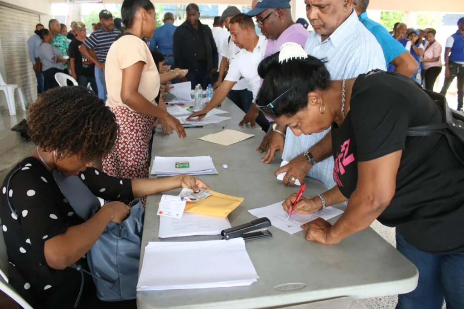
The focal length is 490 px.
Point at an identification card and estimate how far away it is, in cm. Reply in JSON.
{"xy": [195, 195], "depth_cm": 179.1}
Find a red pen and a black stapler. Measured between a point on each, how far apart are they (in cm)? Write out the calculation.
Red pen: pixel (297, 199), depth ~ 166.5 cm
Black stapler: pixel (248, 229), depth ~ 155.0 cm
Gap in the image plane ~ 18.8 cm
Depth gap = 166.5 - 155.0 = 11.5 cm
Straight-line distance = sqrt(gap in the image plane**2 + depth gap**2) = sqrt(18.8**2 + 11.5**2) = 22.0 cm
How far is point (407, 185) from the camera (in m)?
1.400
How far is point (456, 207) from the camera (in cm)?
140.0
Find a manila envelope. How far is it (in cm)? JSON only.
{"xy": [214, 205], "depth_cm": 169.3}
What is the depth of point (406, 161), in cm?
137.2
